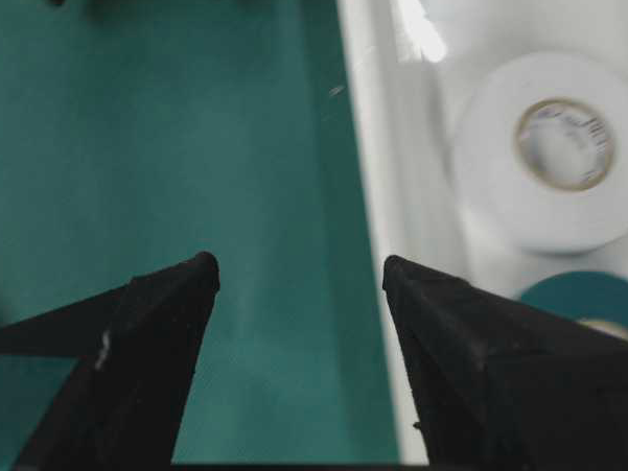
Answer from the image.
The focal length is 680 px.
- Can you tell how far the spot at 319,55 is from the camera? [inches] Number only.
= 10.8
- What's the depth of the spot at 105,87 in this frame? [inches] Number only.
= 10.5
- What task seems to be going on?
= Possibly picking or placing rolls
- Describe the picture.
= Two dark gripper fingers hover over a dark green surface beside a pale area holding a white roll and part of a teal round object.
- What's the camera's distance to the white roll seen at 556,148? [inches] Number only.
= 10.5
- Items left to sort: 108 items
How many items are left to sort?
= 108 items
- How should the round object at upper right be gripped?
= Gently, by its outer edges
